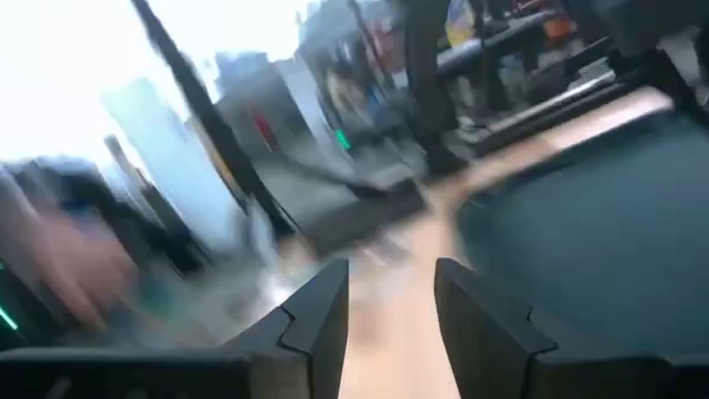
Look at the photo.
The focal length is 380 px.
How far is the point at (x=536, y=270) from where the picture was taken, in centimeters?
The depth is 37.0 cm.

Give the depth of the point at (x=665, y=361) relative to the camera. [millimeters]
Depth: 36 mm.

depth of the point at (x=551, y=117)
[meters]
Somewhere near 0.717 m.

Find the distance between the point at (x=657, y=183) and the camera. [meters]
Maybe 0.403 m.

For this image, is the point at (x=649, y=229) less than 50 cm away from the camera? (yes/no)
yes

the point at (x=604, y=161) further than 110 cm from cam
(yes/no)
no

